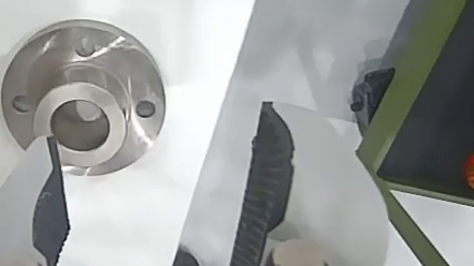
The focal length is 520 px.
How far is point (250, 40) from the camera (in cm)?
79.5
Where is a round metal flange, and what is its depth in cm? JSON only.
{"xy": [83, 85], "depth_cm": 15.3}
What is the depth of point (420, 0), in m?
0.771
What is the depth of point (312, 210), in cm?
9.0
